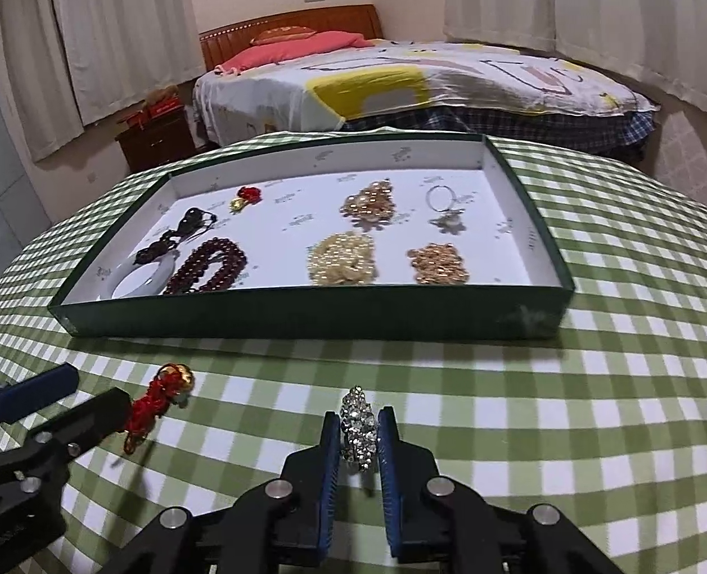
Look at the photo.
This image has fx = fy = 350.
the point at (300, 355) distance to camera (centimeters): 16.3
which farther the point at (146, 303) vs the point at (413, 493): point at (146, 303)
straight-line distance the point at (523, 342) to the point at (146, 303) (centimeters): 19.4
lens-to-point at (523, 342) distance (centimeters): 15.1
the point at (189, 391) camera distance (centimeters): 15.4
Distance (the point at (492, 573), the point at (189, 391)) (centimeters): 15.6
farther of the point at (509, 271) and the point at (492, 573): point at (509, 271)
